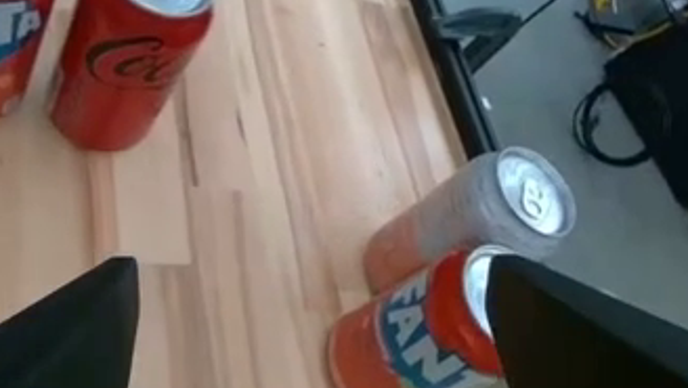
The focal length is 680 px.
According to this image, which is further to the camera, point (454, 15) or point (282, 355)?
point (454, 15)

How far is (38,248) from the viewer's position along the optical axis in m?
0.340

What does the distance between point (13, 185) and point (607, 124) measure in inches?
89.13

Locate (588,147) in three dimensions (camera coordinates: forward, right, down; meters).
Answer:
(2.242, 0.757, -0.147)

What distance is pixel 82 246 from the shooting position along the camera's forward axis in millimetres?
354

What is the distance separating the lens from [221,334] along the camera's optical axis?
376mm

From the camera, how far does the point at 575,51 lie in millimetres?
2547

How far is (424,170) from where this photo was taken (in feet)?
1.743

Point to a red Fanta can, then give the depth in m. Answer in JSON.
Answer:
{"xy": [426, 334], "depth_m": 0.330}

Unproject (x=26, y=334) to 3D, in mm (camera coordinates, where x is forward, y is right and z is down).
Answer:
(73, -35, 16)

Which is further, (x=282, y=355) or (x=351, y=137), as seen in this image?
(x=351, y=137)

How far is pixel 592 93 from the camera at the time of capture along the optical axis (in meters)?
2.273

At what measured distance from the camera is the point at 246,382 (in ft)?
1.217

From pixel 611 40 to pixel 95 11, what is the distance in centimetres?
270.4

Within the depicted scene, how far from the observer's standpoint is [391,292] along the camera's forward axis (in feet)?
1.203

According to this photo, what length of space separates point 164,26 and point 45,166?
0.393 ft

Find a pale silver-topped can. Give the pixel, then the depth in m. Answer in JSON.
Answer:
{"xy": [483, 217], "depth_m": 0.373}

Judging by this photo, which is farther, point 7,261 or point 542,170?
point 542,170

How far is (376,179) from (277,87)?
0.098 metres
